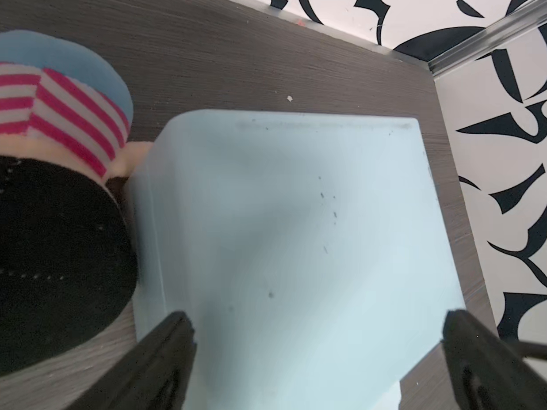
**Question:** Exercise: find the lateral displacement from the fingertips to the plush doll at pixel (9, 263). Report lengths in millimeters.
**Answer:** left by 119 millimeters

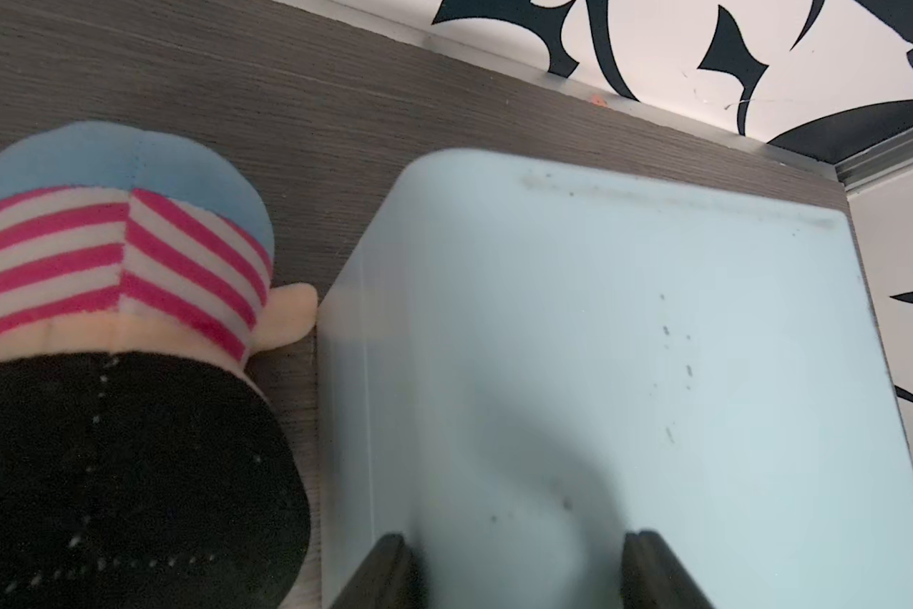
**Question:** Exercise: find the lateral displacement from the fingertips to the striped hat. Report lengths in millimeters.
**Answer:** left by 119 millimeters

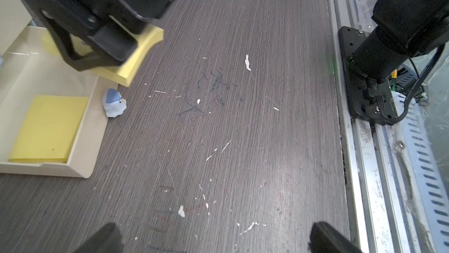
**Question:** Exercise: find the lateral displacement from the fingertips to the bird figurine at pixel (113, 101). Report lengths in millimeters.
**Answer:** left by 115 millimeters

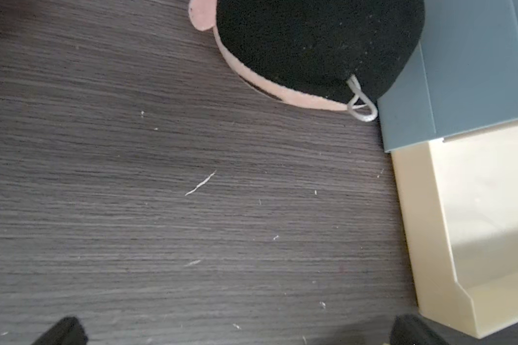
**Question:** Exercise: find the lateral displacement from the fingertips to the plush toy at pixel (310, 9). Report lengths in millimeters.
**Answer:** right by 36 millimeters

